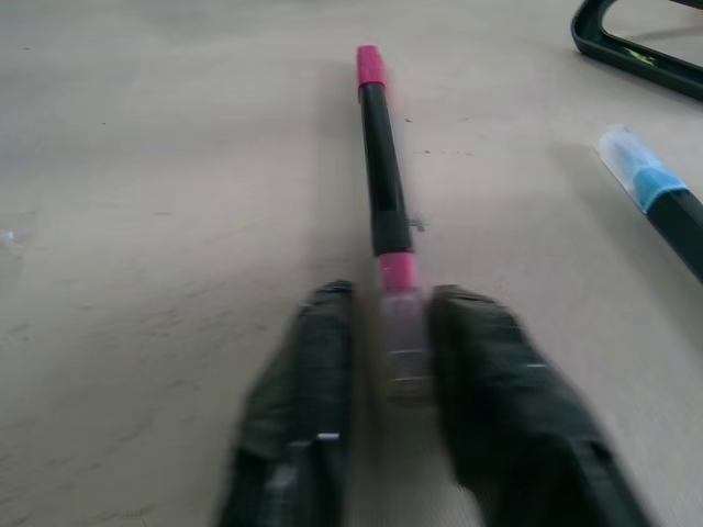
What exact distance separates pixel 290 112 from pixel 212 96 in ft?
0.10

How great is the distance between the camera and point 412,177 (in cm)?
12.9

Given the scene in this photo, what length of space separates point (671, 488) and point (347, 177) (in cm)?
10.3

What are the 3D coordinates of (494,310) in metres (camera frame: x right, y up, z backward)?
(0.027, -0.009, -0.080)

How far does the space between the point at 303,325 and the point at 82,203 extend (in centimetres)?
8.6

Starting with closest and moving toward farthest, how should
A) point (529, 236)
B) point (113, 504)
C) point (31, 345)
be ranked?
1. point (113, 504)
2. point (31, 345)
3. point (529, 236)

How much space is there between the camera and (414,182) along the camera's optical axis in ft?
0.42

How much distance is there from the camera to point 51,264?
0.359 feet

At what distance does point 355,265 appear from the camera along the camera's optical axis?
0.11 m

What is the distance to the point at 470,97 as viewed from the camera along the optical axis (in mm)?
157

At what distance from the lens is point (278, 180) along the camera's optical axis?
0.420ft

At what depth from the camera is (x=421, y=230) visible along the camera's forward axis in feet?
0.38

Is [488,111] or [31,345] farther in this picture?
[488,111]

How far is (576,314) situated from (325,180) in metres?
0.08

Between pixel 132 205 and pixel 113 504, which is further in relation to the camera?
pixel 132 205

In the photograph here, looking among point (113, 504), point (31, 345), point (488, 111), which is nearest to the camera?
point (113, 504)

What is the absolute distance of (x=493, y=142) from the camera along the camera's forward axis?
14.2 cm

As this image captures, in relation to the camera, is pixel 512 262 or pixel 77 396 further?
pixel 512 262

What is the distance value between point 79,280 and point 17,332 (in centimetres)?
1.7

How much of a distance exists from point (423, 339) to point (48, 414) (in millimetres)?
77

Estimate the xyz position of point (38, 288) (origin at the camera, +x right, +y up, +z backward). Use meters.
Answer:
(-0.076, -0.007, -0.105)

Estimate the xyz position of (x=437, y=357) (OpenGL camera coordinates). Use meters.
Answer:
(0.017, -0.018, -0.080)

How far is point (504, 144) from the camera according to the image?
0.465 feet
